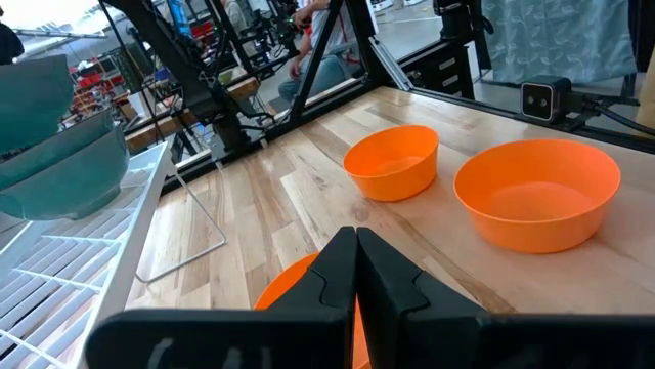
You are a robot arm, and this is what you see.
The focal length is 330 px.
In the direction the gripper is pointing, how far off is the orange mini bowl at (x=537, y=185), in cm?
approximately 21.2 centimetres
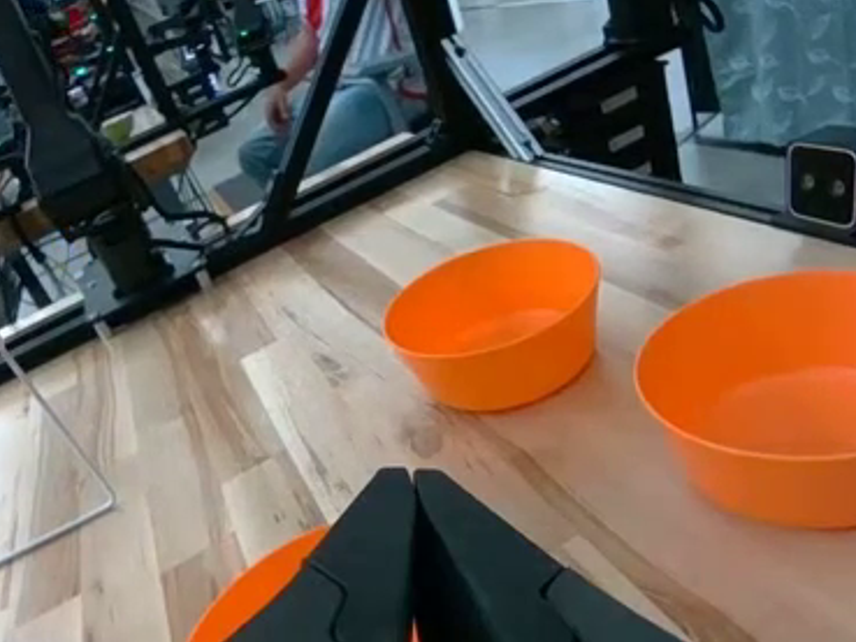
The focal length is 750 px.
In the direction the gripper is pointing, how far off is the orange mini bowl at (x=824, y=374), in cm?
approximately 21.2 centimetres
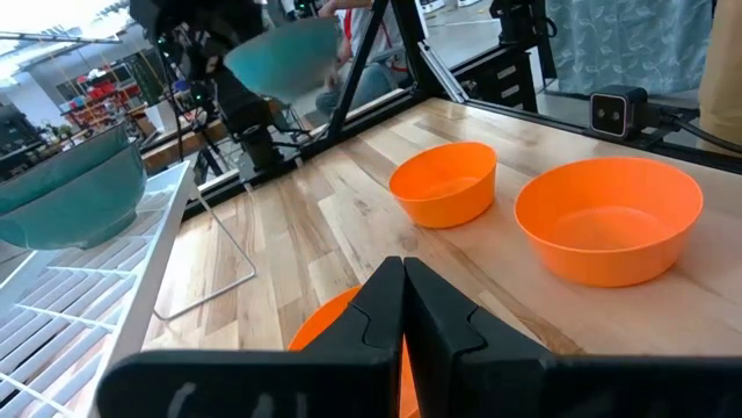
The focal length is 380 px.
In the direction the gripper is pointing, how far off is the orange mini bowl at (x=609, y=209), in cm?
approximately 21.2 centimetres
